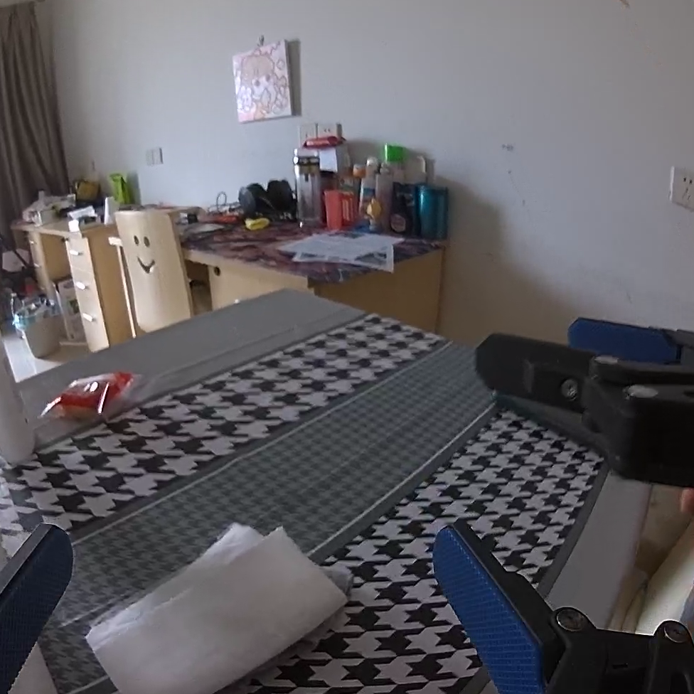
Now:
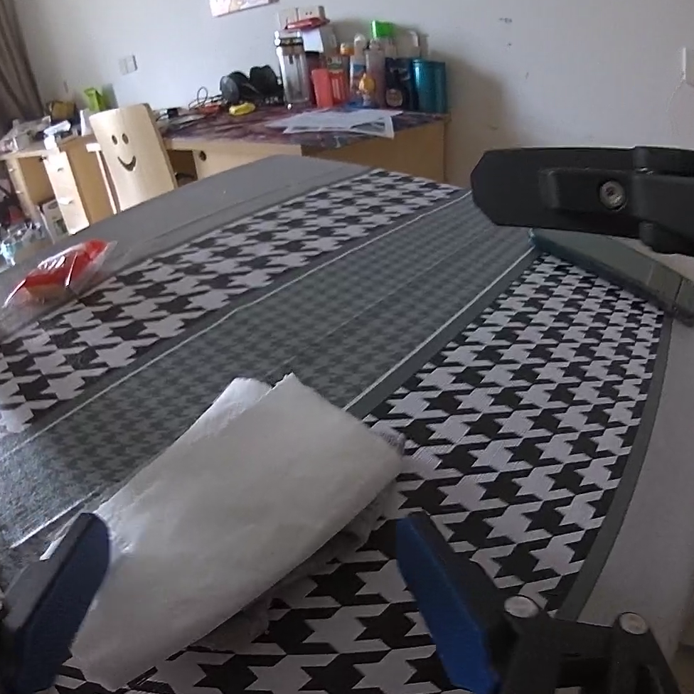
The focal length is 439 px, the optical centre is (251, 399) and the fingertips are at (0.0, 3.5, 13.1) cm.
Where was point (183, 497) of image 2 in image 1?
[193, 606]
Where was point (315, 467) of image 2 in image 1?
[287, 595]
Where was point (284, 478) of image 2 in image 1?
[265, 600]
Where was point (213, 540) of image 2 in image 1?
[214, 636]
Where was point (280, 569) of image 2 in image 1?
[258, 660]
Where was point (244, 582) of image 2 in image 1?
[232, 667]
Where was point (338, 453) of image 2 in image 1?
[303, 588]
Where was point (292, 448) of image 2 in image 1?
[274, 579]
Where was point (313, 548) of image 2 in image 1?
[280, 648]
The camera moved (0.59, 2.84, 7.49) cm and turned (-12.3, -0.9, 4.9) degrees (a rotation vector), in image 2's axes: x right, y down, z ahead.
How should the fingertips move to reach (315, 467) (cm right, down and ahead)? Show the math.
Match in image 1: (287, 595)
Lens distortion: too large to triangulate
Depth by eye ≈ 13.2 cm
Right of the camera = (x - centre x) × depth / focal length = (315 - 251) × 13.2 / 439 = 1.9 cm
Down from the camera = (y - centre y) × depth / focal length = (467 - 399) × 13.2 / 439 = 2.0 cm
Offset = (right, down, depth) - fingertips = (1.9, 2.0, 13.2) - (0.0, 3.5, 13.1) = (1.9, -1.5, 0.1) cm
Would closing now pinch that exact spot? maybe
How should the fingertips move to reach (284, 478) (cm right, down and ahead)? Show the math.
Match in image 1: (265, 600)
Lens distortion: too large to triangulate
Depth by eye ≈ 12.9 cm
Right of the camera = (x - centre x) × depth / focal length = (284 - 251) × 12.9 / 439 = 1.0 cm
Down from the camera = (y - centre y) × depth / focal length = (478 - 399) × 12.9 / 439 = 2.3 cm
Offset = (right, down, depth) - fingertips = (1.0, 2.3, 12.9) - (0.0, 3.5, 13.1) = (1.0, -1.2, -0.2) cm
Would closing now pinch that exact spot? maybe
